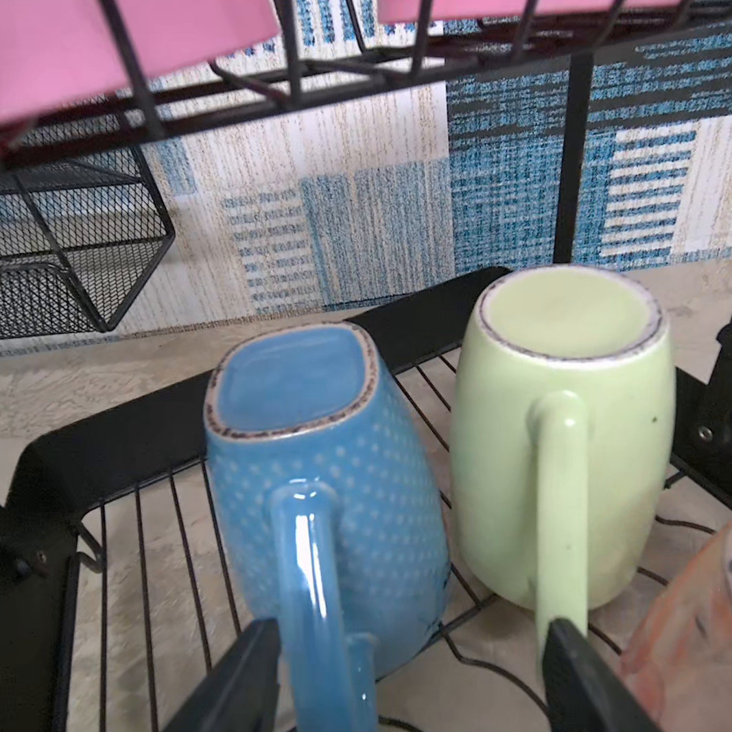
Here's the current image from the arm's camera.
If the pale-green mug at <559, 438> gets towed away from the middle of the image, which side goes last, left or right?
left
If a divider is placed between the blue mug at <324, 466> and the pale-green mug at <559, 438>, on which side of it in the image does the blue mug at <324, 466> end up, right or left?
left
